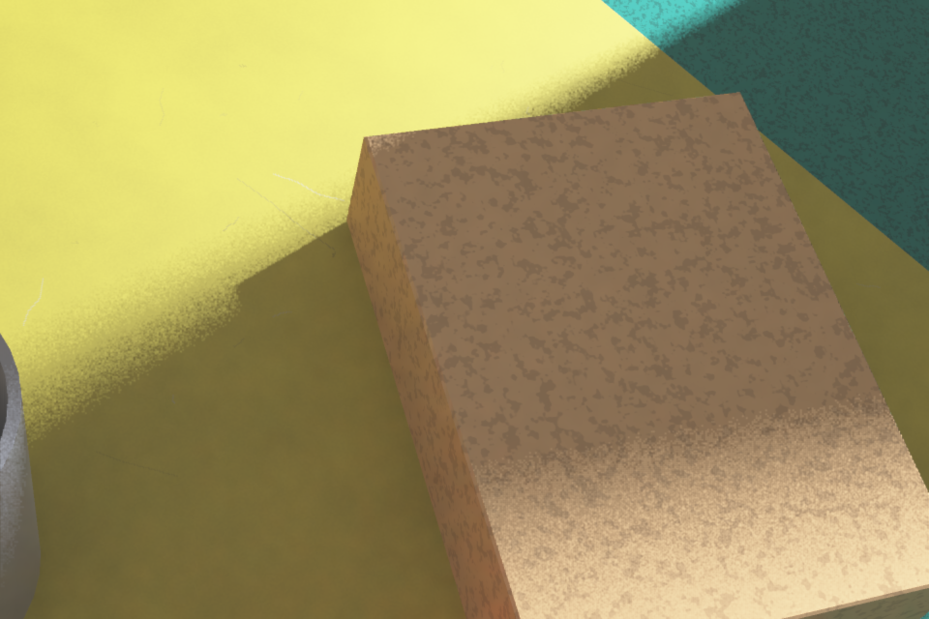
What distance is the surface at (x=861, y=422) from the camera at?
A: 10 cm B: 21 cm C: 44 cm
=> C
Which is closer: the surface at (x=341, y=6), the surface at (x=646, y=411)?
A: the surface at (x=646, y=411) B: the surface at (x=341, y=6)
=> A
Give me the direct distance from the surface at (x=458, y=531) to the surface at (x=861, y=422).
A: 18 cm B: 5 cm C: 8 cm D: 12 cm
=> D
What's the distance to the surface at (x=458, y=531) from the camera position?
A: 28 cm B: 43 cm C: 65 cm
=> B
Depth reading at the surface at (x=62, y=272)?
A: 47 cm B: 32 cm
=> A
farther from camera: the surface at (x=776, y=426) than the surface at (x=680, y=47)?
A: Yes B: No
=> B
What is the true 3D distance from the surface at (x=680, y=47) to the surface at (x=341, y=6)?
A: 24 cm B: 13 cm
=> B
